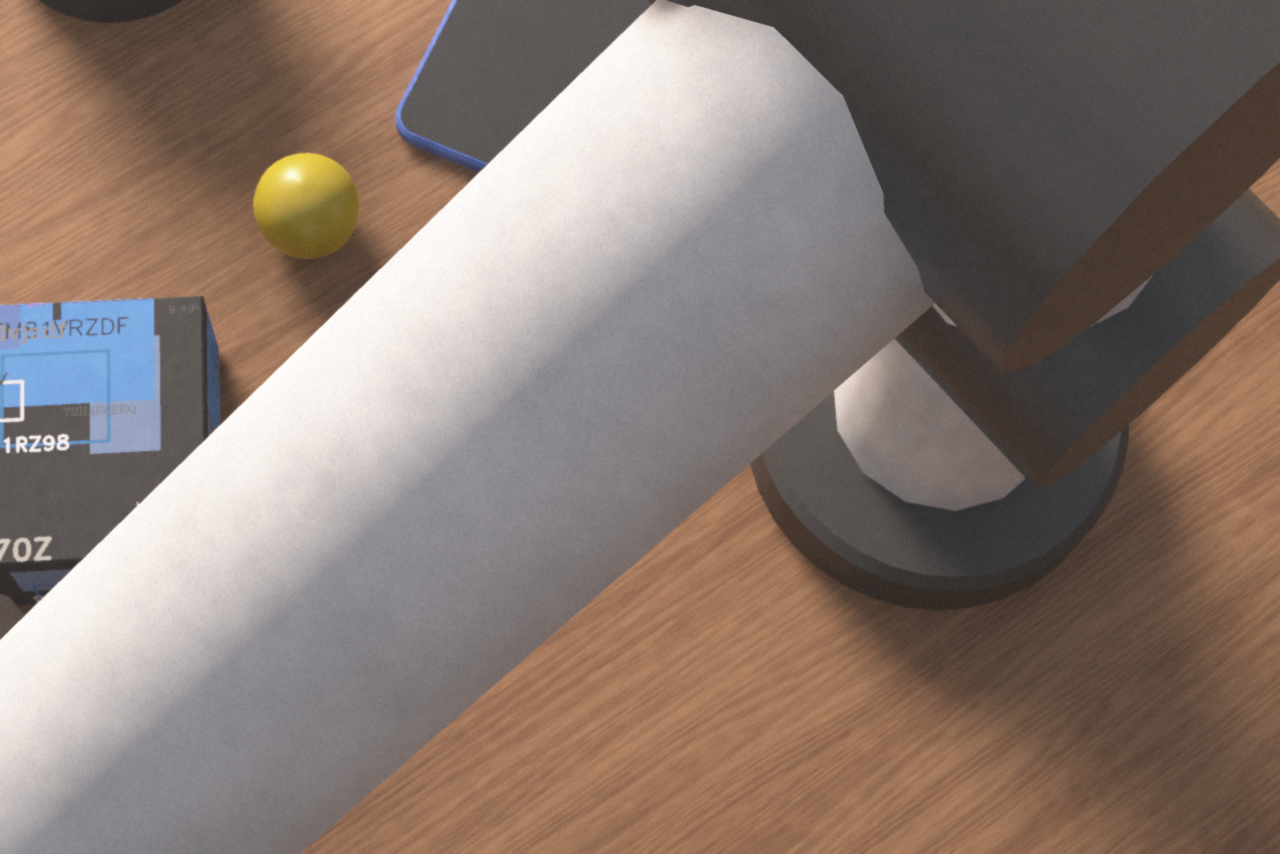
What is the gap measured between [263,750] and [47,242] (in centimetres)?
45.1

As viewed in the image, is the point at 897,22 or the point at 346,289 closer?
the point at 897,22

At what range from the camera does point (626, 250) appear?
0.424m

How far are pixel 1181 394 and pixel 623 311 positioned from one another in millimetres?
501

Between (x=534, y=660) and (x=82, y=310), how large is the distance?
20.4cm

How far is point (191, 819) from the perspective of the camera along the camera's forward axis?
0.476m

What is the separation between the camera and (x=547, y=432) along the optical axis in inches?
17.18

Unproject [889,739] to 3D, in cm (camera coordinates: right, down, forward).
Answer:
(9.1, 11.4, 82.7)

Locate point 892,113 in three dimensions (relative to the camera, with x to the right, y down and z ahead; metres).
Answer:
(0.044, -0.055, 0.399)

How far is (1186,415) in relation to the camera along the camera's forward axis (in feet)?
2.876

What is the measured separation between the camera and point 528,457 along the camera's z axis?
1.439 ft

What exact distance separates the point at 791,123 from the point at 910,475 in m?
0.399

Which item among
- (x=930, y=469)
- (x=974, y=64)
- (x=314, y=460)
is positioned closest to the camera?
(x=974, y=64)

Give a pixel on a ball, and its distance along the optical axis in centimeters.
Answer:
(306,205), 84.1 centimeters

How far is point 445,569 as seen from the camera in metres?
0.449

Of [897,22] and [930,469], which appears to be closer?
[897,22]

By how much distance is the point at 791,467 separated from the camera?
822mm

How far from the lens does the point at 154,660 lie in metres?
0.468
